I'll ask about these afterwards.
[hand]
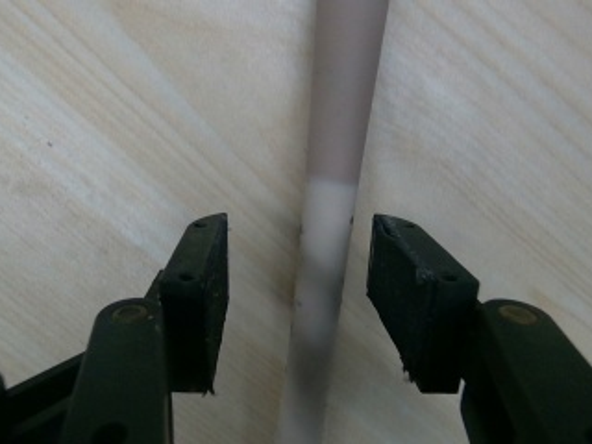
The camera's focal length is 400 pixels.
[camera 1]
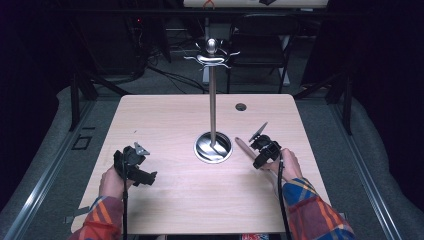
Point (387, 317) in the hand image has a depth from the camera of 9.2 cm.
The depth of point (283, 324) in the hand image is 12.8 cm.
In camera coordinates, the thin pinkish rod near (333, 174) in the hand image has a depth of 10.2 cm.
